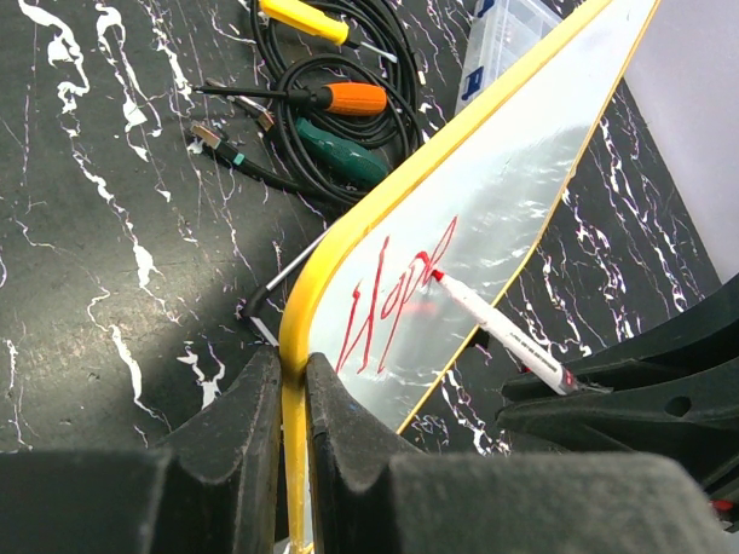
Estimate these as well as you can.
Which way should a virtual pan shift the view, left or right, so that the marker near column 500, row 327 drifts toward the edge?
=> left
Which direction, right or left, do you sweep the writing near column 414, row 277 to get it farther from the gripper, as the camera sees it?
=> right
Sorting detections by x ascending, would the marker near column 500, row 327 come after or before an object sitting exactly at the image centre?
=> after
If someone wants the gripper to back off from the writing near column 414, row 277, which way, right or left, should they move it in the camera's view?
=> left
